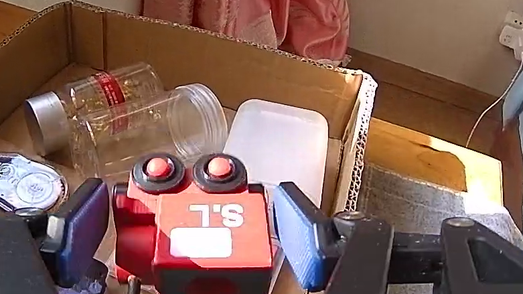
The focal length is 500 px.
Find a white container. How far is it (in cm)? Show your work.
Location: (281, 144)
Endpoints: (230, 129), (325, 162)
Size in the image = √((325 − 230)² + (162 − 129)²) = 101 px
Physical size ≈ 6.3 cm
Depth = focal length × physical size ÷ size in the image = 500 × 6.3 ÷ 101 = 31.2 cm
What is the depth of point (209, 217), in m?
0.126
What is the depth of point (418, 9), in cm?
130.0
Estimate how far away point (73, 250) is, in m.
0.098
